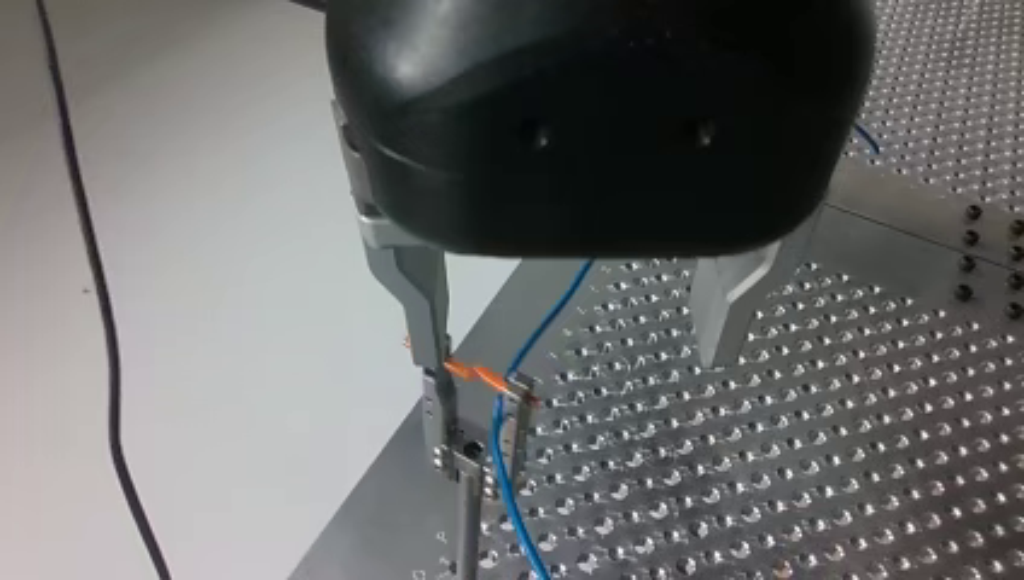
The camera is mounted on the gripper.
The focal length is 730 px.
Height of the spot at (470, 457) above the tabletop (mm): 127
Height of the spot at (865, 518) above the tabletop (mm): 0
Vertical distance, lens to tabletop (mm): 323
